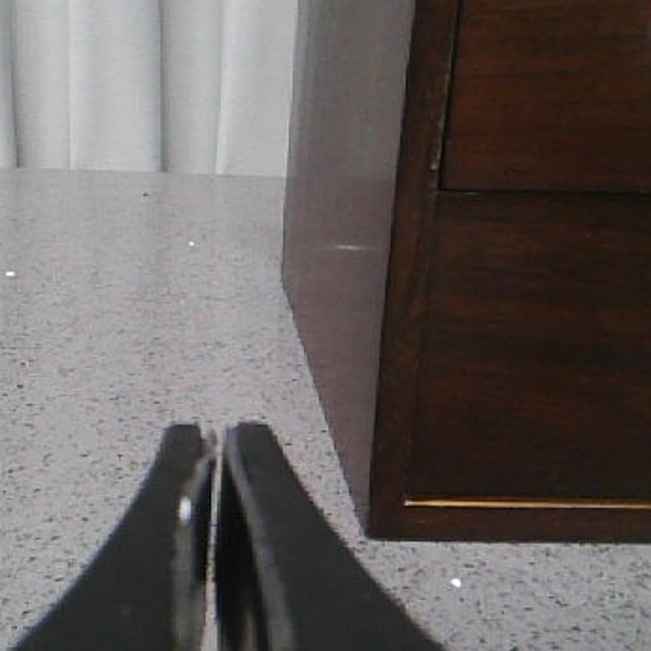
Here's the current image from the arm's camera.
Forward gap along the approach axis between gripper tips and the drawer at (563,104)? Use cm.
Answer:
16.4 cm
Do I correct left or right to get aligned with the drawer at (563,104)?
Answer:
right
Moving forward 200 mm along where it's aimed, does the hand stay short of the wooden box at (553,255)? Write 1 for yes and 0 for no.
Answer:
0
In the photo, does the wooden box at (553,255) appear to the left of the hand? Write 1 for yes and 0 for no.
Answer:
0
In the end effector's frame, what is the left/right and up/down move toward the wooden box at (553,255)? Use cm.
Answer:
10.3 cm right; 3.4 cm down
